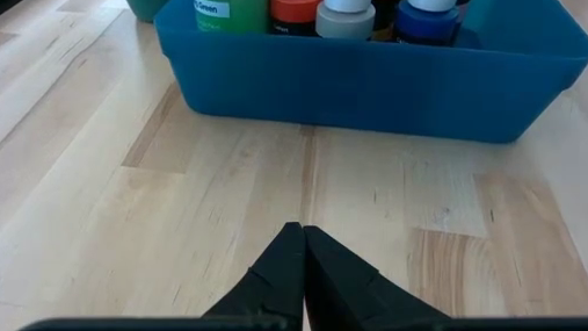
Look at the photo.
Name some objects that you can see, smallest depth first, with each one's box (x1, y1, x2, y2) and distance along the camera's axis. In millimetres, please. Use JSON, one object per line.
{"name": "paint bottle", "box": [315, 2, 376, 41], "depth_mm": 212}
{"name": "paint bottle", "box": [395, 0, 459, 46], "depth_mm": 213}

